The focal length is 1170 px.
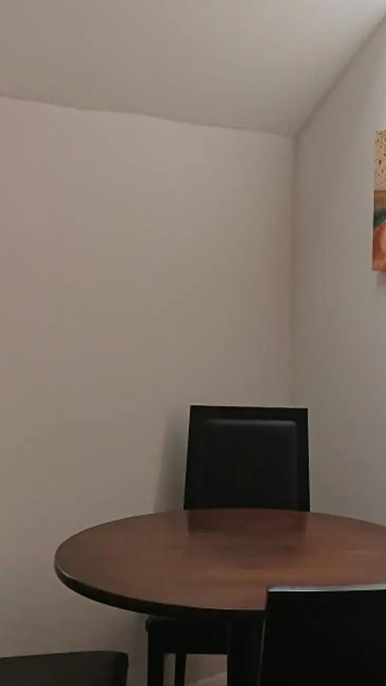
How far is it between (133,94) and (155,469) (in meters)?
1.05

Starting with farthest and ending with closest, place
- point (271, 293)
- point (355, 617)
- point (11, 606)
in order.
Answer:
point (271, 293) > point (11, 606) > point (355, 617)

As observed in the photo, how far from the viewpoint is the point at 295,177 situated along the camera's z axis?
3.71m

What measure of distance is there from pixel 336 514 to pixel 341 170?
41.0 inches

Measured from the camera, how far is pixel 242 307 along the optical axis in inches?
141

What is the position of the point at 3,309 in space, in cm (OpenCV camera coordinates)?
(-47, -8, 297)

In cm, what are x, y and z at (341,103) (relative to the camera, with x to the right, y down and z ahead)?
(45, -72, 355)

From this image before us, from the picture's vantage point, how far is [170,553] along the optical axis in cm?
244

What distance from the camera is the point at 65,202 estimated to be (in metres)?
3.09

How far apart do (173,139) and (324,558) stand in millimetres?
1431

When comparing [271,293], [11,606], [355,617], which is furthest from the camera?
[271,293]

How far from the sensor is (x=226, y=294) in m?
3.53

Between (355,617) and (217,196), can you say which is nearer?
(355,617)

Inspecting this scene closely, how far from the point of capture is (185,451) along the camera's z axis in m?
3.44

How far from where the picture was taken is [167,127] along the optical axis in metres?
3.33

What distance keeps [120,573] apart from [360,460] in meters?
1.41

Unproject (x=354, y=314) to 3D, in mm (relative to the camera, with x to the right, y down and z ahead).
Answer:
(491, -87, 3527)

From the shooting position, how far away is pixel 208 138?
11.3 feet

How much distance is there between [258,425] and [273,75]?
3.32 feet

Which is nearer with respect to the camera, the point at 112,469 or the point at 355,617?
the point at 355,617

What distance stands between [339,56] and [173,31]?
2.08 feet

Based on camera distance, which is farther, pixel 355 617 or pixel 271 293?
pixel 271 293

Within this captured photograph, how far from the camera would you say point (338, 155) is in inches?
140
